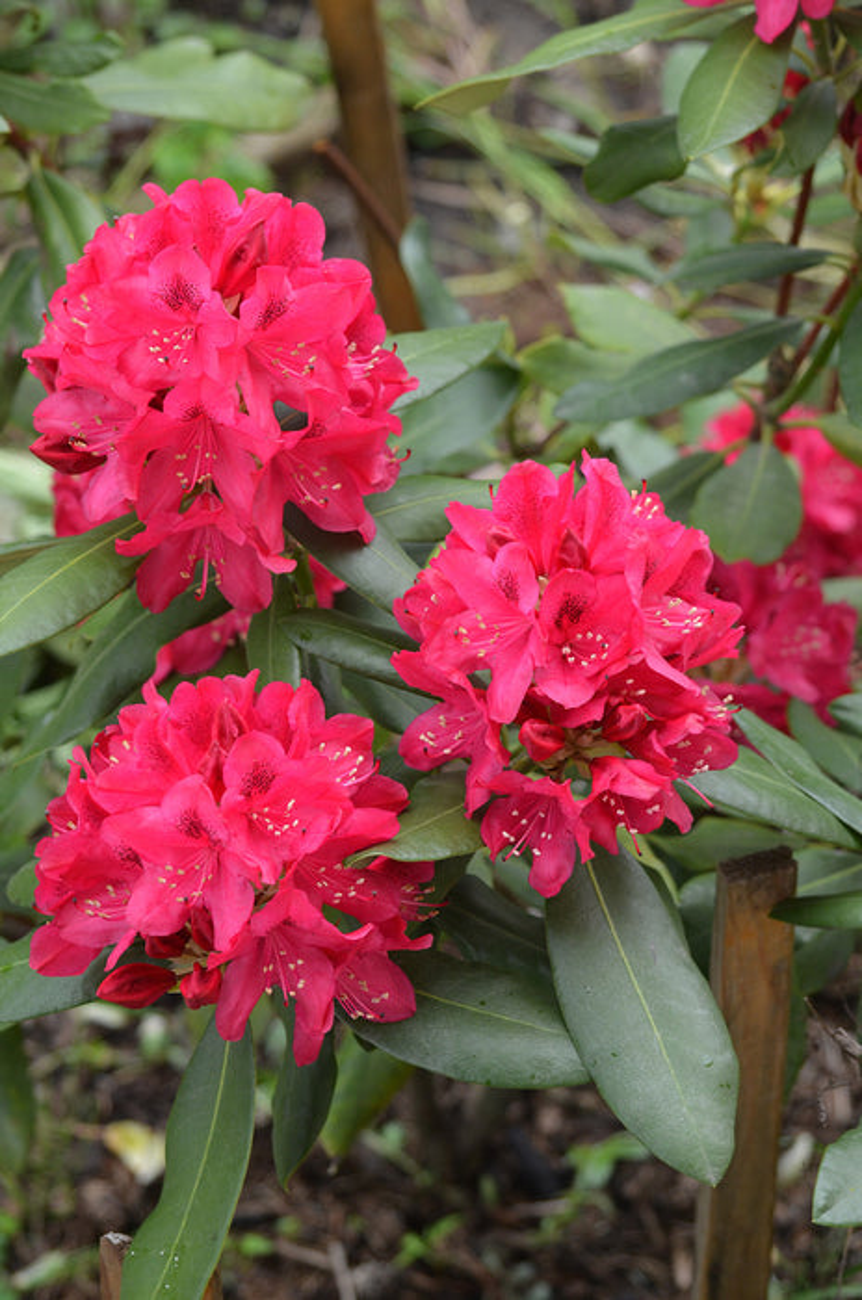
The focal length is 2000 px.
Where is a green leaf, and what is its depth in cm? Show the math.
Position in the image: (643, 1014)
Opposite edges: (580, 866), (714, 1182)
Size in the image = √((714 - 580)² + (1182 - 866)²) = 343 px
Real size ≈ 11.5 cm
Distance = focal length × real size / size in the image = 2000 × 11.5 / 343 = 67.1 cm
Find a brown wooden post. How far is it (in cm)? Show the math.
Position in the image: (758, 1072)
Opposite edges: (736, 1299), (762, 853)
Size in the image = √((762 - 736)² + (1299 - 853)²) = 447 px
Real size ≈ 17.1 cm
Distance = focal length × real size / size in the image = 2000 × 17.1 / 447 = 76.5 cm
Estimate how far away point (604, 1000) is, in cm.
67.3
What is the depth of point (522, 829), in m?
0.670
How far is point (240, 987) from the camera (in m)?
0.659
